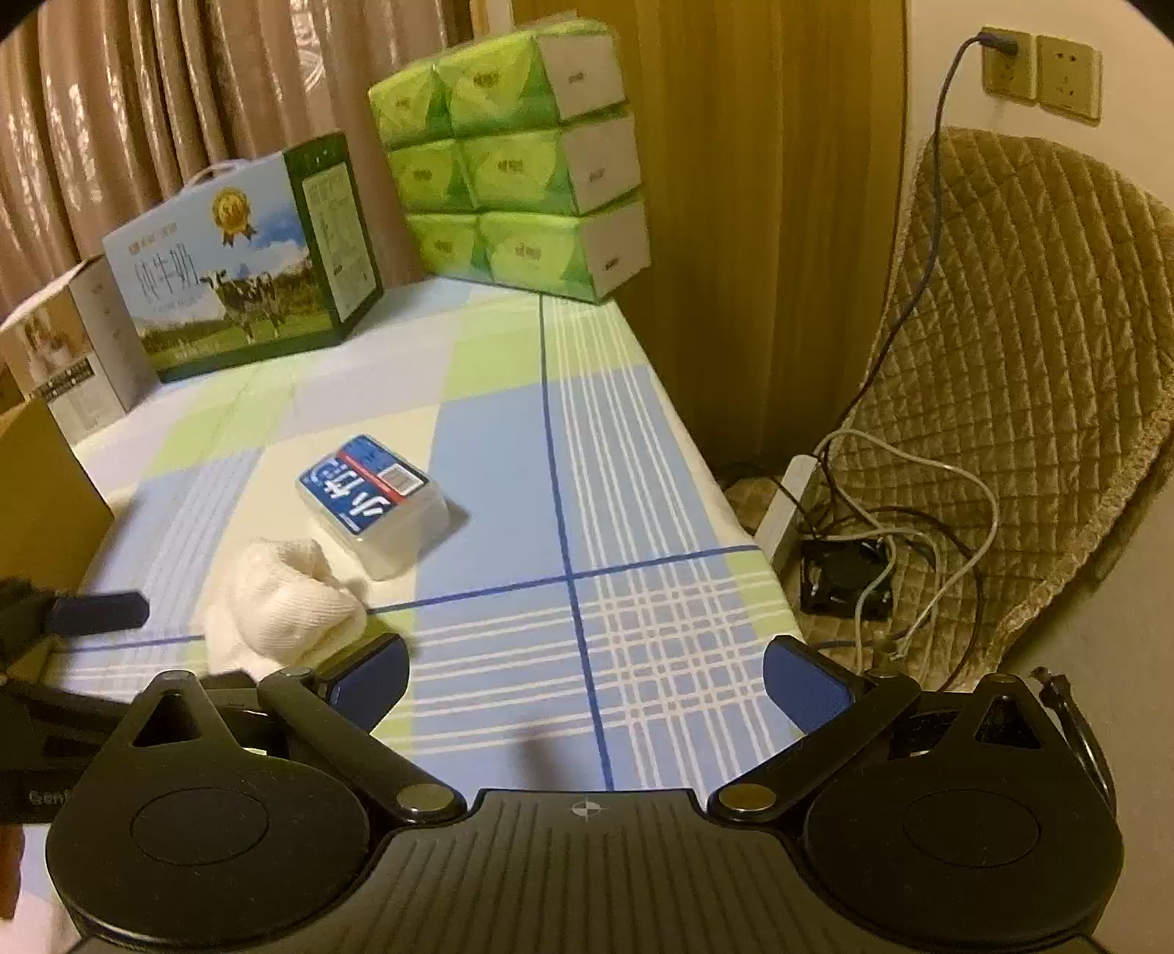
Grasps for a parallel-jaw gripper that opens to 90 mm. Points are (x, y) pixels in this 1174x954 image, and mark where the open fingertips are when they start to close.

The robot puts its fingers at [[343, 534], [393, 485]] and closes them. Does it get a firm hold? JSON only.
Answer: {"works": false, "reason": "too_narrow"}

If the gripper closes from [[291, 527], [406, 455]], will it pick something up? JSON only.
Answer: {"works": true}

